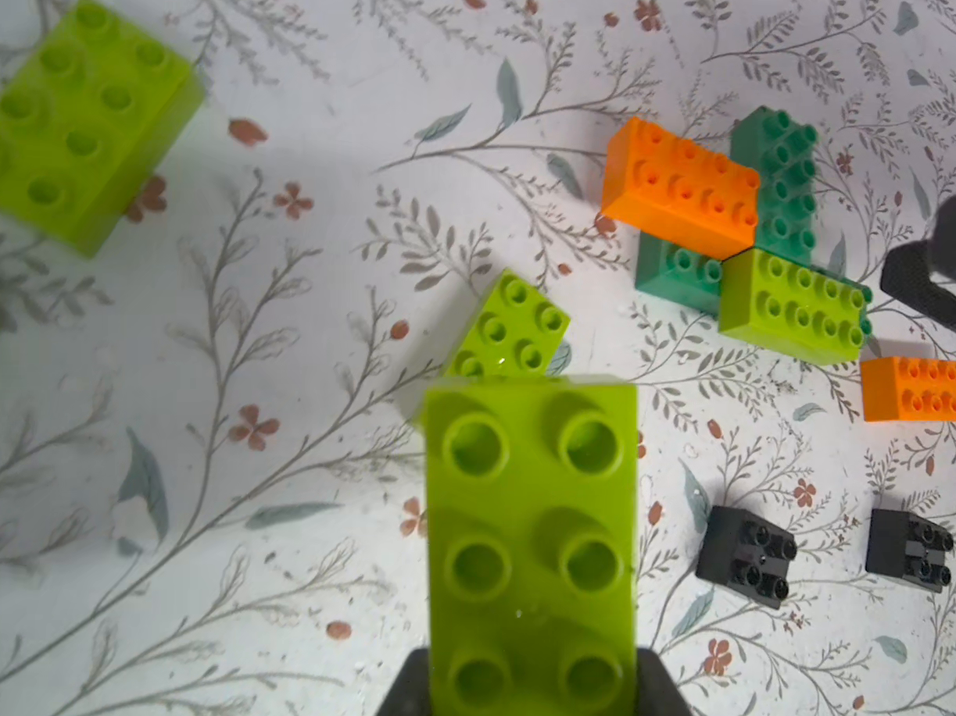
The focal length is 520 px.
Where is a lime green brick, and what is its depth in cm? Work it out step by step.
Position in the image: (63, 147)
Edges: (12, 215), (141, 31)
Size in pixels = sqrt((141 - 12)^2 + (215 - 31)^2) = 225 px
Real size ≈ 6.1 cm
Distance = focal length * real size / size in pixels = 520 * 6.1 / 225 = 14.1 cm
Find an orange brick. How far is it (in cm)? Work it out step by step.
Position in the image: (673, 190)
Edges: (606, 159), (756, 224)
Size in pixels = sqrt((756 - 606)^2 + (224 - 159)^2) = 163 px
Real size ≈ 6.7 cm
Distance = focal length * real size / size in pixels = 520 * 6.7 / 163 = 21.4 cm
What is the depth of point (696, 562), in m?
0.23
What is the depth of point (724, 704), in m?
0.23
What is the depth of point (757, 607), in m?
0.24
